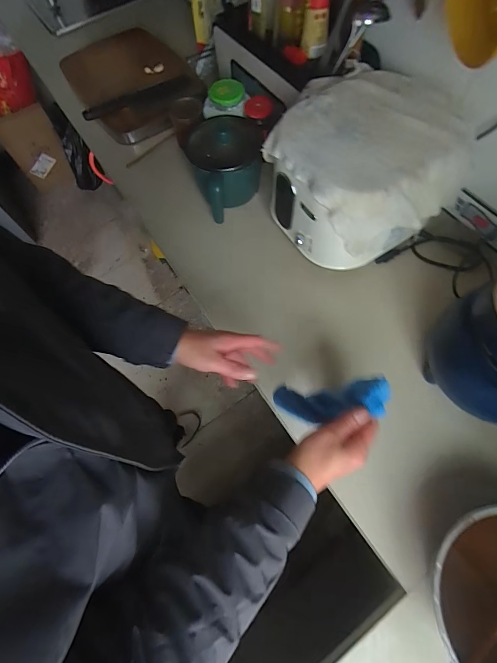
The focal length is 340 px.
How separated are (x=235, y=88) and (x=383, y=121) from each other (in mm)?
381

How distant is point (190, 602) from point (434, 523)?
460 mm

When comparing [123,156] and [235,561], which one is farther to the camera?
[123,156]

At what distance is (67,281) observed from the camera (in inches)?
16.28

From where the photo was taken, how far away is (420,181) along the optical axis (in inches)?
20.57

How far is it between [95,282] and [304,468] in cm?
34.2

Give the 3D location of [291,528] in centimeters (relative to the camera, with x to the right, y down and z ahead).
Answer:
(4.4, 20.1, 35.9)

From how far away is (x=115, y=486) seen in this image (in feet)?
0.867

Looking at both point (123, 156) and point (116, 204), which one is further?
point (116, 204)

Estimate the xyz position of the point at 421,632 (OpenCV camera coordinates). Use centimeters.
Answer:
(23.8, 41.1, 48.3)

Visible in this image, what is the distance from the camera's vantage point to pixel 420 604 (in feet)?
1.621

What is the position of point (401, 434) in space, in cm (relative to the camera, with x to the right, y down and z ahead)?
(28.1, 18.7, 62.9)

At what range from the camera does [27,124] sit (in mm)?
1609

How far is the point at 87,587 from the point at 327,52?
32.73 inches

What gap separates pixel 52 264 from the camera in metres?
0.415

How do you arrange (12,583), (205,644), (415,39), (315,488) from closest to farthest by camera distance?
(12,583)
(205,644)
(315,488)
(415,39)

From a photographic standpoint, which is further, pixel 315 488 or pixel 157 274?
pixel 157 274

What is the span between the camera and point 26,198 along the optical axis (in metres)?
1.820

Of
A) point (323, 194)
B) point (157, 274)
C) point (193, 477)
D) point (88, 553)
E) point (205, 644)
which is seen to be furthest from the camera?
point (157, 274)

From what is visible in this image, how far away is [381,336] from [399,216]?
0.948 ft

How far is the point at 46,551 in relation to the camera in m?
0.205

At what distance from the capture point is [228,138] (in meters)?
0.654

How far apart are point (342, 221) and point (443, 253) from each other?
0.971 ft
